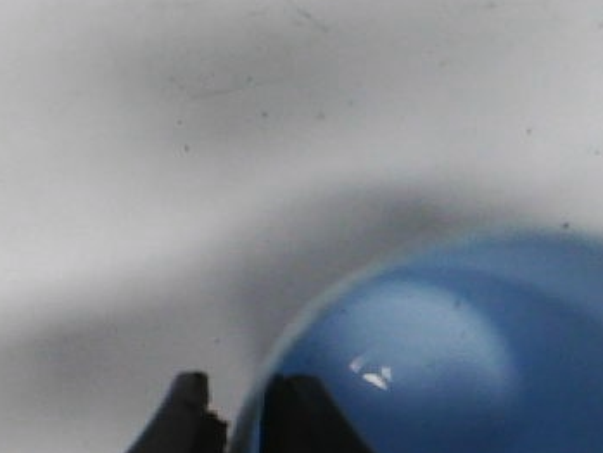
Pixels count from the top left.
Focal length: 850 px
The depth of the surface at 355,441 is 10 cm.
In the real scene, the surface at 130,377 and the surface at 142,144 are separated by 5 cm, point to point.
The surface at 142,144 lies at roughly 18 cm from the camera.
